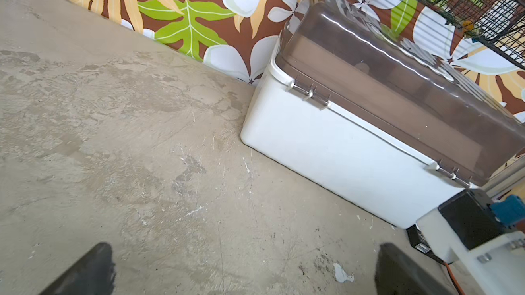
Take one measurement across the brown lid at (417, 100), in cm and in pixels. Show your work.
Actual size ≈ 30.7 cm
Edges: (298, 26), (509, 158)
Size in the image = √((509 − 298)² + (158 − 26)²) = 249 px
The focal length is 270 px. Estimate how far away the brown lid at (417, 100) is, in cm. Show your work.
Distance from the camera = focal length × actual size ÷ size in the image = 270 × 30.7 ÷ 249 = 33.3 cm
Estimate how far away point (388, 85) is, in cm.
32.6
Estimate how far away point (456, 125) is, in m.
0.33
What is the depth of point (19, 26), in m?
0.39
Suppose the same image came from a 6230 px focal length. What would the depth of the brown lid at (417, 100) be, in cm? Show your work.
Distance from the camera = focal length × actual size ÷ size in the image = 6230 × 30.7 ÷ 249 = 768.1 cm
